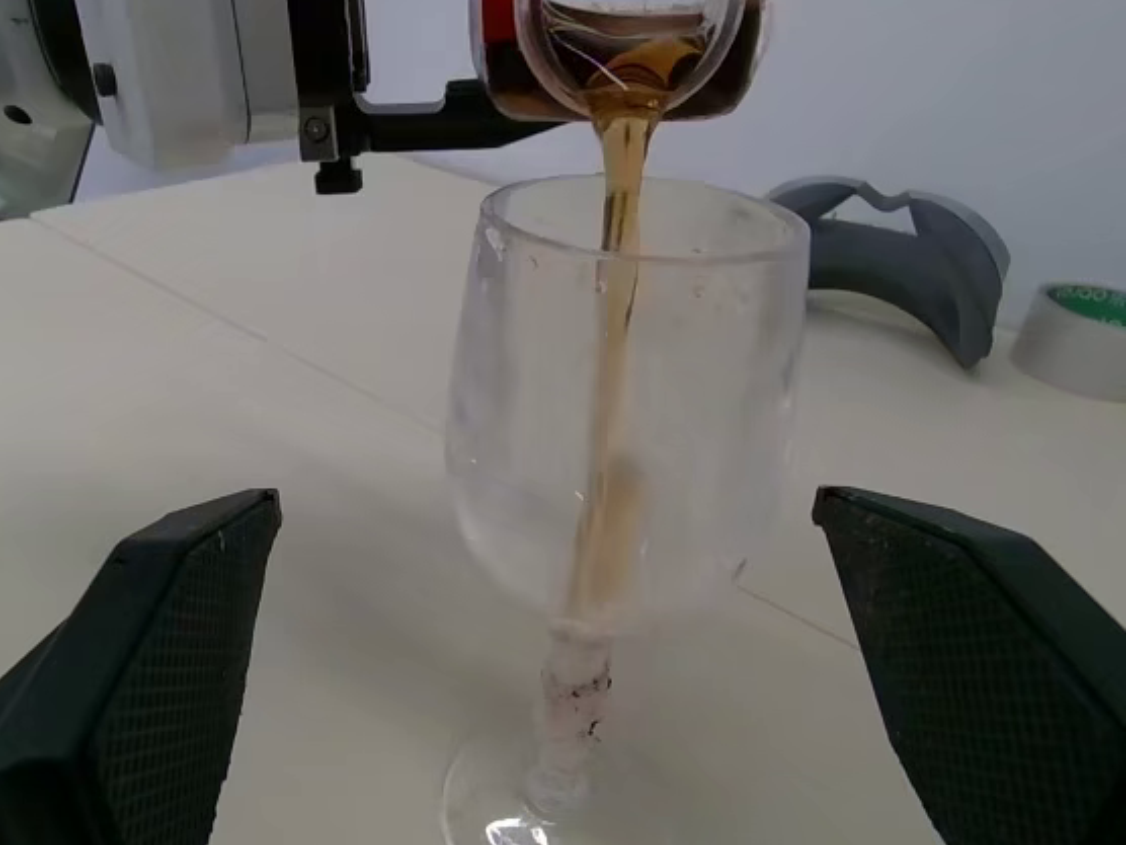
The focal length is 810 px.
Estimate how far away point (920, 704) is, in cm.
8.0
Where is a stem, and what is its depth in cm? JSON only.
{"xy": [574, 677], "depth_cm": 19.1}
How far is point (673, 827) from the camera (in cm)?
22.5
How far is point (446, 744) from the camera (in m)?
0.246
